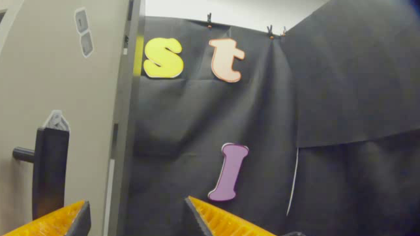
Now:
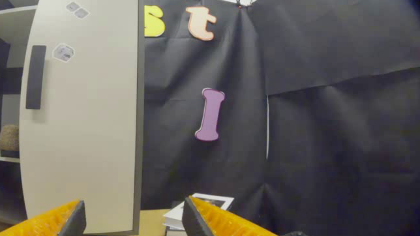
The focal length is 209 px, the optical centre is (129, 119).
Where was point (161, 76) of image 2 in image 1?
[175, 127]
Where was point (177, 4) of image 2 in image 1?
[198, 35]
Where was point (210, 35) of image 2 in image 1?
[237, 75]
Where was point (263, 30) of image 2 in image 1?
[298, 67]
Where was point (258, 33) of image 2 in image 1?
[292, 72]
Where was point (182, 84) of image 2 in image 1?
[200, 136]
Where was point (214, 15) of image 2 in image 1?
[243, 49]
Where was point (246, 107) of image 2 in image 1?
[271, 163]
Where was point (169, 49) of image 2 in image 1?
[187, 93]
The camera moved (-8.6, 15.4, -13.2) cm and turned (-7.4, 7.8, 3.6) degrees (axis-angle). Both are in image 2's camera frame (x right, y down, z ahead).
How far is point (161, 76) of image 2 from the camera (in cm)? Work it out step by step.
In image 1: (175, 127)
Lens distortion: too large to triangulate
Depth ≈ 97.4 cm
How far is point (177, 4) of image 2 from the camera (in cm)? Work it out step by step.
In image 1: (198, 35)
Lens distortion: too large to triangulate
Depth ≈ 100.7 cm
